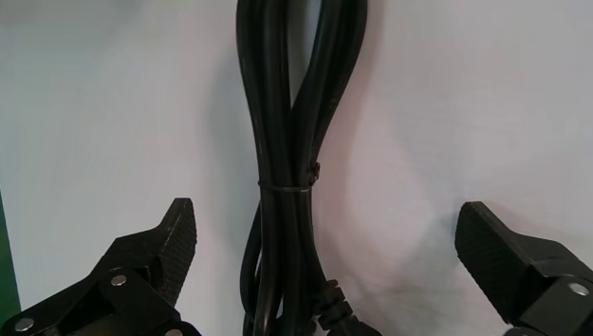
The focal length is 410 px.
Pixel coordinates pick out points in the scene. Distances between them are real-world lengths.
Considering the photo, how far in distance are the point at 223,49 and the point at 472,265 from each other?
0.145 metres

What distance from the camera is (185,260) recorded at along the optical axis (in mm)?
145

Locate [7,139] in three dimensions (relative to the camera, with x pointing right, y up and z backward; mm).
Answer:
(-216, 21, -309)

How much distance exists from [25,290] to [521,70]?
0.395m

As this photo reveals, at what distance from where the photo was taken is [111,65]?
0.240 m

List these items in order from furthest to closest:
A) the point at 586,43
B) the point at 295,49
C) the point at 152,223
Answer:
the point at 152,223 → the point at 295,49 → the point at 586,43

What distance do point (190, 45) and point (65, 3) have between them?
0.321ft

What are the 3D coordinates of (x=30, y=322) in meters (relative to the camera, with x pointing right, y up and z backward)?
(-0.060, -0.035, -0.092)

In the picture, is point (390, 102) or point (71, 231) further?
point (71, 231)

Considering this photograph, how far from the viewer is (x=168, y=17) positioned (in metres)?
0.214

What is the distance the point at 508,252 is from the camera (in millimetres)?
119

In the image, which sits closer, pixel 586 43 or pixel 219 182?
pixel 586 43

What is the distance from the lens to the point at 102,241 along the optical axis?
0.279 metres

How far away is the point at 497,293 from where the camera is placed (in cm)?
12.6

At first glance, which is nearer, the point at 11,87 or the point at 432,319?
the point at 432,319

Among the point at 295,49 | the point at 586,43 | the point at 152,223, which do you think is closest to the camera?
the point at 586,43

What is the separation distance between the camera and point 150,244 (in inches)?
4.88

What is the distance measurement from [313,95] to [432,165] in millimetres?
55

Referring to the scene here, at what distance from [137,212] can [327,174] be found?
13.4cm

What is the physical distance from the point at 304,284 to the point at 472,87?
0.102 meters

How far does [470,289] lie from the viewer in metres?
0.168

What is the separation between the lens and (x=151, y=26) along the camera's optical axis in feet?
0.722

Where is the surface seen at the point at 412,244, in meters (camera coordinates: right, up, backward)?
(0.050, -0.033, -0.176)
